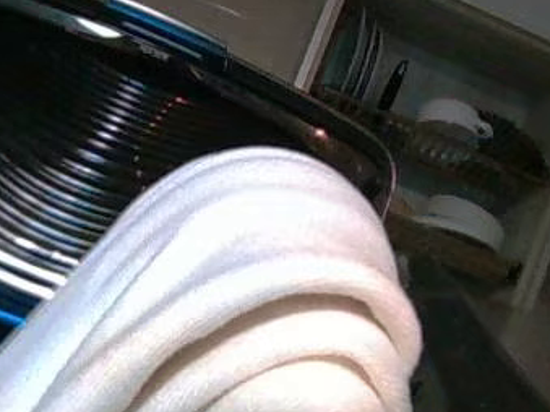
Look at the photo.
[INFO] the spot at (x=96, y=398) distance from viewpoint: 6.4 centimeters
[INFO] the cloth near (x=218, y=401) distance from viewpoint: 6.2 centimeters
[INFO] the spot at (x=249, y=378) → the cloth near (x=218, y=401) length: 0.4 centimeters
[INFO] the spot at (x=249, y=378) depth: 6.2 centimeters
[INFO] farthest of the spot at (x=315, y=122) and the spot at (x=189, y=234): The spot at (x=315, y=122)
[INFO] camera-to-spot at (x=412, y=367) distance: 6.6 centimeters
[INFO] spatial distance the spot at (x=273, y=354) to the spot at (x=286, y=386): 0.3 centimeters
